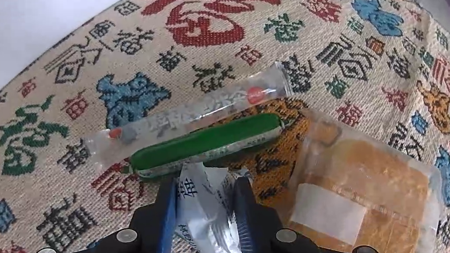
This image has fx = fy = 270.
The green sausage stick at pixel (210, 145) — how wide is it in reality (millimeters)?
The green sausage stick at pixel (210, 145): about 19 mm.
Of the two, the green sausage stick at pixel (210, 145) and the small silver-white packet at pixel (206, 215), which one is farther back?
The green sausage stick is further.
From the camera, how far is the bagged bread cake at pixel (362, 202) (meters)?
Somewhere near 0.109 m.
